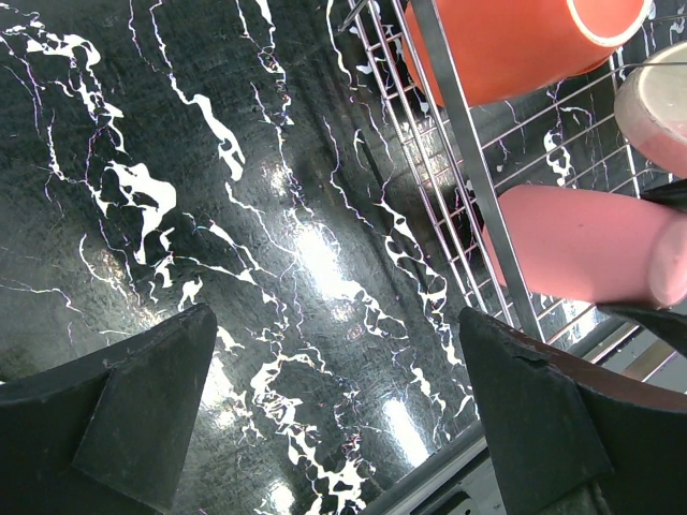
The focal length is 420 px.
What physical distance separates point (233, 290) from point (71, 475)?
19.8 cm

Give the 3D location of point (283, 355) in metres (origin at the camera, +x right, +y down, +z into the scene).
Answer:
(-0.042, 0.065, 0.287)

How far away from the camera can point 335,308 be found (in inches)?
11.67

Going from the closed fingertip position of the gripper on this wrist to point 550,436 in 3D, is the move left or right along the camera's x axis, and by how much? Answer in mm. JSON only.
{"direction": "right", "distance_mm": 45}

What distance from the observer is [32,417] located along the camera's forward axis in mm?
61

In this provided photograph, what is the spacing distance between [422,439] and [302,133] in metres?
0.262

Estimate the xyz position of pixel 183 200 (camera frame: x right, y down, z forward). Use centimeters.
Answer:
(-9.5, -3.6, 24.5)

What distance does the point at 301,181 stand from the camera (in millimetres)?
271

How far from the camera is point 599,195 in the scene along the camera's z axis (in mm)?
237

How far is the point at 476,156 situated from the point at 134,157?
0.596 feet

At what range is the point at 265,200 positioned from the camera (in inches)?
10.40

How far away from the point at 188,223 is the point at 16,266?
0.294 ft

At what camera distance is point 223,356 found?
0.889 feet

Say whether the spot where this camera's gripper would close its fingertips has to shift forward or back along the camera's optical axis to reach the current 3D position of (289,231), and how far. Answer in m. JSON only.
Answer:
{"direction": "forward", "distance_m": 0.124}

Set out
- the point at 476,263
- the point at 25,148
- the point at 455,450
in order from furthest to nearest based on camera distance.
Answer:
the point at 455,450
the point at 476,263
the point at 25,148

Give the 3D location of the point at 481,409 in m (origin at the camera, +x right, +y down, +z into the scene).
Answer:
(0.042, 0.046, 0.128)

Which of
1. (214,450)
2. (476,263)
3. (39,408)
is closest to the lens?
(39,408)

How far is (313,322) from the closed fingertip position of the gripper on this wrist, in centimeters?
14.6

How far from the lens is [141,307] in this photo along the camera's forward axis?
0.809 feet

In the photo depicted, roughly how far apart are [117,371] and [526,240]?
0.752ft

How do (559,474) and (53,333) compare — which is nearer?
(559,474)

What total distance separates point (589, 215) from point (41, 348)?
313mm

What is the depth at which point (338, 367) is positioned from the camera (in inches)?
12.03

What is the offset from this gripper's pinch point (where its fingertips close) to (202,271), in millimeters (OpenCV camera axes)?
(-86, -13, 107)

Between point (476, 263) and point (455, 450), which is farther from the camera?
point (455, 450)

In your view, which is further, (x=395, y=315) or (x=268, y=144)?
(x=395, y=315)

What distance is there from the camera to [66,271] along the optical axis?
22.8 cm
